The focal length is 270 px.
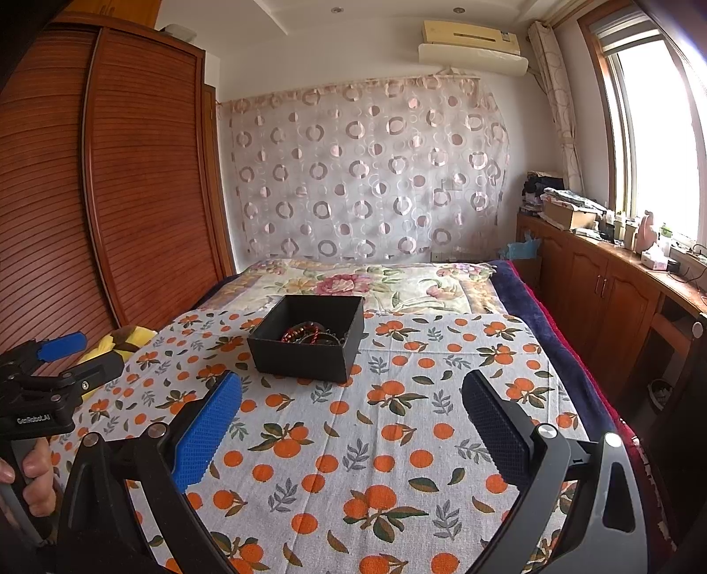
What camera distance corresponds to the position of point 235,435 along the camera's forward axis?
0.249m

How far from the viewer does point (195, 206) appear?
45.40 inches

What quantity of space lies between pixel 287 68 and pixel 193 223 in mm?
1656

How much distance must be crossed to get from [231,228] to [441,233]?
1.842 m

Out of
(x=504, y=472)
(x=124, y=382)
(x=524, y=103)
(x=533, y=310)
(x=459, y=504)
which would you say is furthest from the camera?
(x=524, y=103)

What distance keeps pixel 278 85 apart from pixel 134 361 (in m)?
2.340

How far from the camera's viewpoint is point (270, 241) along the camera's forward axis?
229.4 centimetres

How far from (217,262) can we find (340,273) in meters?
0.693

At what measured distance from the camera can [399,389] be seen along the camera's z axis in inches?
11.92

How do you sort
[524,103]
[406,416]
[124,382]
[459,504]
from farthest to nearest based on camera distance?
[524,103], [124,382], [406,416], [459,504]

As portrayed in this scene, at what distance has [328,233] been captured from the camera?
86.68 inches

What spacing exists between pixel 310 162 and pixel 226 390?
2.195m

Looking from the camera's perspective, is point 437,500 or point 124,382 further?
point 124,382

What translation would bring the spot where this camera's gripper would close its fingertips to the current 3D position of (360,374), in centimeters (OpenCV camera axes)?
(0.9, 6.0, 20.5)

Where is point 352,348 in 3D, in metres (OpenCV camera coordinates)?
(0.001, 0.065, 0.344)

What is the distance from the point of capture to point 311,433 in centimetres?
25.4

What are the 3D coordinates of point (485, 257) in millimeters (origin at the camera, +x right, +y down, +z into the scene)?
(1105, -335, 2046)

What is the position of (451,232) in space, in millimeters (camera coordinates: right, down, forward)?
(793, -525, 2035)

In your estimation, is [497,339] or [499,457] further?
[497,339]

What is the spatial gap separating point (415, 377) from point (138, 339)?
0.677 metres

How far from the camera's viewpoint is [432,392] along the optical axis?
29.1 centimetres

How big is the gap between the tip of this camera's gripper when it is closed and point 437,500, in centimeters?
15.6

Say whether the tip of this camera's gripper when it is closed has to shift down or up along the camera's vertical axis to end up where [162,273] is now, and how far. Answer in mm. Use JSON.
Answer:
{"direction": "up", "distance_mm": 138}

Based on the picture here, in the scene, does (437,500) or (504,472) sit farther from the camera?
(437,500)

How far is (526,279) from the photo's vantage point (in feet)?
5.244

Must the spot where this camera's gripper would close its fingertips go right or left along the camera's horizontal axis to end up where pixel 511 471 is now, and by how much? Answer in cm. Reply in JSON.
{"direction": "right", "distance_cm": 4.8}

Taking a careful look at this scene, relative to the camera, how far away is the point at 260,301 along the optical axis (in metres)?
1.142
